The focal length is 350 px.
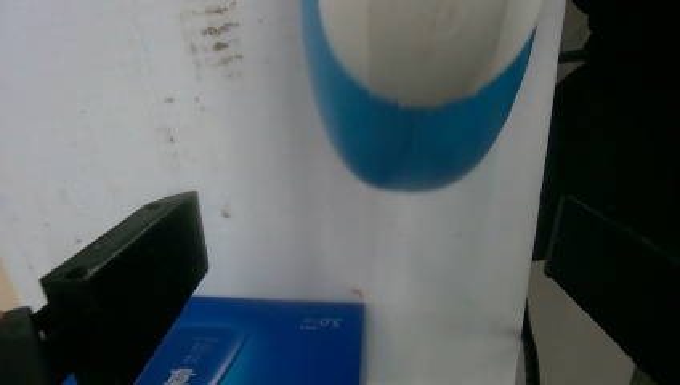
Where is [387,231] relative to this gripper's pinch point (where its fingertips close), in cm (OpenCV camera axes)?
(3.0, 2.5, 17.7)

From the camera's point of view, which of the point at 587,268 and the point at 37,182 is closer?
the point at 587,268

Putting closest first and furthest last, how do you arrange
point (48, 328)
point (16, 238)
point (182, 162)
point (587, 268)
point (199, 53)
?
point (48, 328), point (587, 268), point (199, 53), point (182, 162), point (16, 238)

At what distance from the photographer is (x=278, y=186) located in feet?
0.947

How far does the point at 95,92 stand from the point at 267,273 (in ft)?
0.681

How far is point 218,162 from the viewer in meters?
0.288

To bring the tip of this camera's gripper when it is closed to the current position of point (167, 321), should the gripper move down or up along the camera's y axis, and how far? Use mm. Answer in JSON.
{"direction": "down", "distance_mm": 22}

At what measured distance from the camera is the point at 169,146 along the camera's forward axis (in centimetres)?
28.9

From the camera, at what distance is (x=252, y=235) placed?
1.003 feet

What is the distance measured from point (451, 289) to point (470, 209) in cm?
7.5

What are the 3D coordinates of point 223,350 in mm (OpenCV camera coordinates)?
(-89, 121, 265)

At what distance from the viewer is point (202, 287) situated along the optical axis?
33.0 centimetres

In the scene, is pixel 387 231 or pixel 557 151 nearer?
pixel 387 231

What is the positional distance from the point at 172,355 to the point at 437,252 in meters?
0.222

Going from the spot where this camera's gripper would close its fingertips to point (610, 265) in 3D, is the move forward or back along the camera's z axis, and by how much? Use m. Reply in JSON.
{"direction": "back", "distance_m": 0.038}

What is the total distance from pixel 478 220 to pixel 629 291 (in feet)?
0.703

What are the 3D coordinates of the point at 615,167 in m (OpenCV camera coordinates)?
(0.274, -0.025, 0.345)

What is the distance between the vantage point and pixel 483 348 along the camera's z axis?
12.53 inches

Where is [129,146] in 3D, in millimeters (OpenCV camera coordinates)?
(-179, -39, 293)

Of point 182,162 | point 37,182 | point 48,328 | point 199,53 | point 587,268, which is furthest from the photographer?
point 37,182

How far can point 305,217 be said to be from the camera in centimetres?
29.4

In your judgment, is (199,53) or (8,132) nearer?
(199,53)

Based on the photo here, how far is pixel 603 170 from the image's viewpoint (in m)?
0.349

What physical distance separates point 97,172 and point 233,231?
0.131m

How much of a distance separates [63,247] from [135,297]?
1.156 feet

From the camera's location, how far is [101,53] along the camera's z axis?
27.0 centimetres

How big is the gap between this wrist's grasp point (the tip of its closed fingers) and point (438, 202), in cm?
17.9
